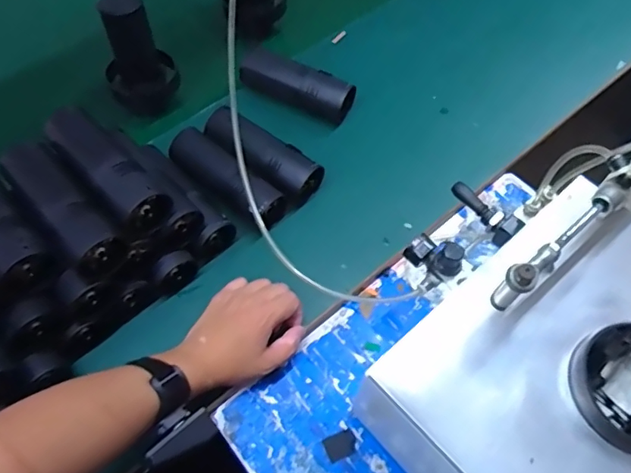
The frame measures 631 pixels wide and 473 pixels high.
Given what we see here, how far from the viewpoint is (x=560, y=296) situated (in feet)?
1.53

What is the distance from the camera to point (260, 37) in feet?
2.73

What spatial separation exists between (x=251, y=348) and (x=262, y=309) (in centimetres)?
4.1

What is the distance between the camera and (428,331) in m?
0.46

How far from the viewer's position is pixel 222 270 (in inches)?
24.58

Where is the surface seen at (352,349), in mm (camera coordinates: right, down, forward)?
(42, 130, 606)

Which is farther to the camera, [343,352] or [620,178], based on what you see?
[343,352]

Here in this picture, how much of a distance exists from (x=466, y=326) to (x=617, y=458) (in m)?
0.14

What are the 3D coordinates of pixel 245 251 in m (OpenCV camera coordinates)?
(-0.086, 0.018, 0.637)

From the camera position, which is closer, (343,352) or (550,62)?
(343,352)

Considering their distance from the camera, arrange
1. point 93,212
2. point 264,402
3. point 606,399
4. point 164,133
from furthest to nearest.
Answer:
point 164,133 → point 264,402 → point 93,212 → point 606,399

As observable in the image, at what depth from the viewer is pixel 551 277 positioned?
0.47m

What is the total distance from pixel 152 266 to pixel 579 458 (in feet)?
1.42

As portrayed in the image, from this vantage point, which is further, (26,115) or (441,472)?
(26,115)

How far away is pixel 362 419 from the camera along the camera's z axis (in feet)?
1.85

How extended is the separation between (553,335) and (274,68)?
1.558 ft

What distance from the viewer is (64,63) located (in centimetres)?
75.8

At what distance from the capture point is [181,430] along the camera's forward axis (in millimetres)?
480

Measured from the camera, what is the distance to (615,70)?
2.703 ft

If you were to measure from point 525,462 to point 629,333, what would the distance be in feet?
0.47

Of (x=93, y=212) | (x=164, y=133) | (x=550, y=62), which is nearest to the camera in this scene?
(x=93, y=212)

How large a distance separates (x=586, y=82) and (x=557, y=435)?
2.054ft

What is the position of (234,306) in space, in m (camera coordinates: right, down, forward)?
(-0.086, 0.074, 0.550)
